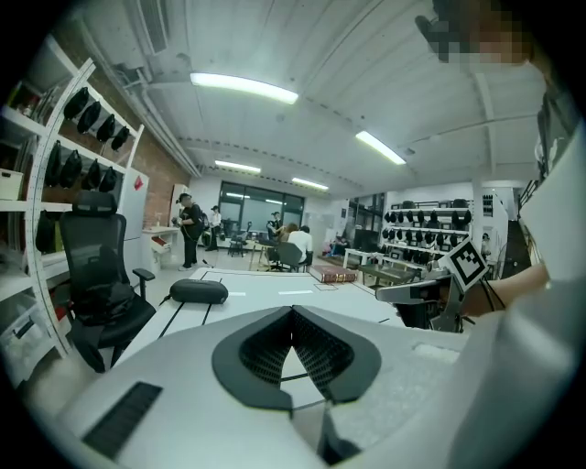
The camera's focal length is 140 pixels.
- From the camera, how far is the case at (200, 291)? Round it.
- 32 centimetres
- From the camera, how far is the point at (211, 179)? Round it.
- 427 centimetres
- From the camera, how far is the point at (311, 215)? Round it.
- 515 centimetres
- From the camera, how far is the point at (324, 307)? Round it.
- 43 centimetres
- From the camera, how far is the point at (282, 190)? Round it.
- 487 centimetres
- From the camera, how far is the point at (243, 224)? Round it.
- 466 centimetres
